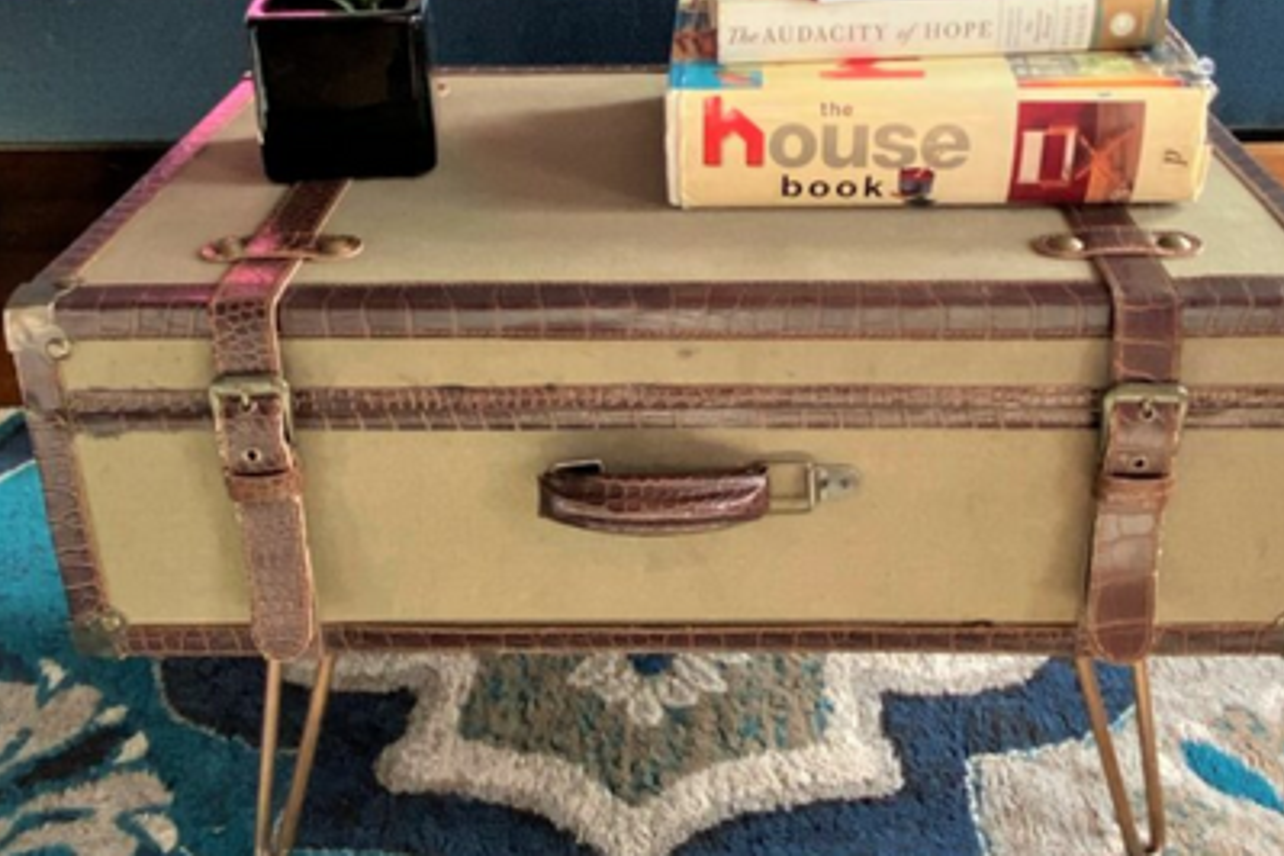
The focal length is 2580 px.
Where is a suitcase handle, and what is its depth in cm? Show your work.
Pixel: (683, 497)
Opposite edges: (539, 503), (857, 484)
Apparent size = sqrt((857 - 539)^2 + (503 - 484)^2) = 319 px
True size: about 14.5 cm
Depth = focal length * true size / apparent size = 2580 * 14.5 / 319 = 117.3 cm
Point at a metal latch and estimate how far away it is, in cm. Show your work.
Pixel: (809, 484)
Opposite edges: (770, 487), (857, 477)
Apparent size = sqrt((857 - 770)^2 + (487 - 477)^2) = 88 px
True size: about 4.1 cm
Depth = focal length * true size / apparent size = 2580 * 4.1 / 88 = 120.2 cm
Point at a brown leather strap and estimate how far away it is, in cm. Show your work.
Pixel: (265, 426)
Opposite edges: (271, 658), (288, 191)
Apparent size = sqrt((288 - 271)^2 + (658 - 191)^2) = 467 px
True size: about 21.4 cm
Depth = focal length * true size / apparent size = 2580 * 21.4 / 467 = 118.2 cm
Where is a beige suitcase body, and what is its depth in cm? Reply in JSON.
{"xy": [696, 384], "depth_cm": 117.8}
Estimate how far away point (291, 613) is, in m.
1.226
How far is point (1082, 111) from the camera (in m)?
1.236
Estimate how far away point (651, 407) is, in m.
1.182
